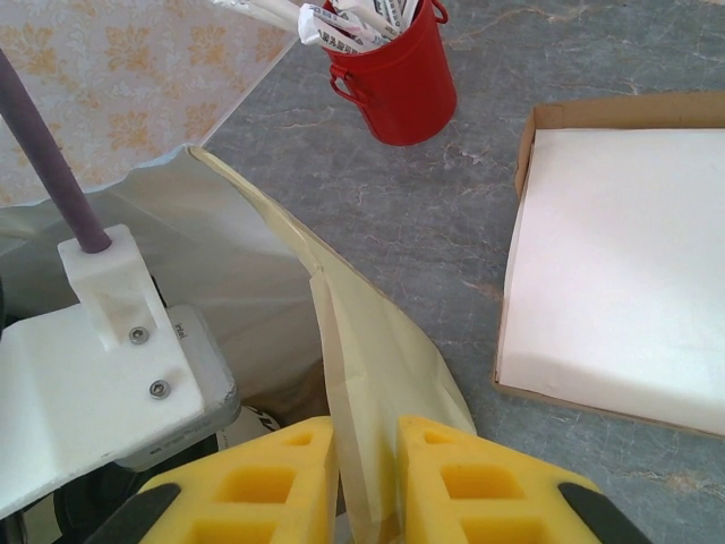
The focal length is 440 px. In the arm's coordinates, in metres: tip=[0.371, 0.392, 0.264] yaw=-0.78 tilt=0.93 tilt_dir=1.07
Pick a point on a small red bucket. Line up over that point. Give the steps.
Small red bucket: at (399, 84)
Spot straight below the gripper: (368, 434)
Gap right in the image: about -0.032 m (measured in the arm's xy plane; from this camera angle, the point appears right of the landing spot)
Gap up in the image: about 0.275 m
Image right, in the arm's axes = (cos(yaw), sin(yaw)) = (cos(-0.78), sin(-0.78)) = (0.711, -0.703)
Image up, in the arm's axes = (-sin(yaw), cos(yaw)) = (0.703, 0.711)
Move = gap right * image right + gap up * image up = -0.032 * (0.711, -0.703) + 0.275 * (0.703, 0.711) = (0.171, 0.218) m
Target = tip + move = (0.371, 0.392) + (0.171, 0.218) = (0.542, 0.610) m
Distance to move = sqrt(0.171^2 + 0.218^2) = 0.277 m
Lined up already (within 0.02 m)? 0.277 >= 0.02, so no
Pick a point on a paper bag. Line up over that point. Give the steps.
Paper bag: at (224, 252)
Spot straight below the gripper: (368, 434)
Gap right in the image: about -0.082 m
Gap up in the image: about 0.078 m
Image right, in the arm's axes = (cos(yaw), sin(yaw)) = (cos(-0.78), sin(-0.78)) = (0.711, -0.703)
Image up, in the arm's axes = (-sin(yaw), cos(yaw)) = (0.703, 0.711)
Move = gap right * image right + gap up * image up = -0.082 * (0.711, -0.703) + 0.078 * (0.703, 0.711) = (-0.003, 0.113) m
Target = tip + move = (0.371, 0.392) + (-0.003, 0.113) = (0.368, 0.505) m
Distance to move = sqrt((-0.003)^2 + 0.113^2) = 0.113 m
Lined up already (within 0.02 m)? 0.113 >= 0.02, so no
